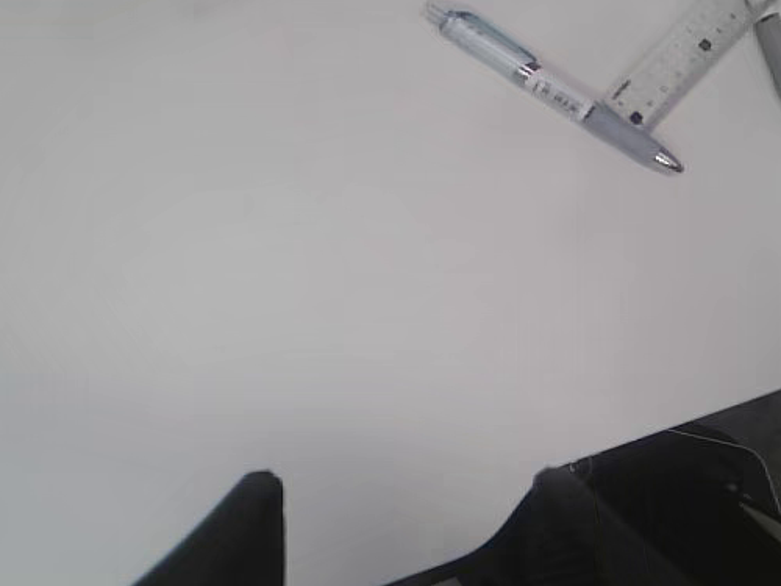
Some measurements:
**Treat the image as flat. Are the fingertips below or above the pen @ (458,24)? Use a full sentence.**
The fingertips appear below the pen @ (458,24) in the image.

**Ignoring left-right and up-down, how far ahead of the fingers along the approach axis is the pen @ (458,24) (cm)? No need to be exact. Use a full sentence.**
The axial distance from the jaws to the pen @ (458,24) is 30 cm.

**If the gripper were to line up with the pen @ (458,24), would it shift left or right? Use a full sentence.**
The lateral correction needed for the pen @ (458,24) is to the right.

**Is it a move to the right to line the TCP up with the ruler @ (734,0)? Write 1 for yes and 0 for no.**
1

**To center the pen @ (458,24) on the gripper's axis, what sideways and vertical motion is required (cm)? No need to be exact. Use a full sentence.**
The sideways and vertical offset from the gripper's axis to the pen @ (458,24) is 3 cm right and 7 cm up.

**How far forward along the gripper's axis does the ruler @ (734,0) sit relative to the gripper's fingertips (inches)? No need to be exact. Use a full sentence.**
To be level with the ruler @ (734,0), the gripper must still advance 13 in.

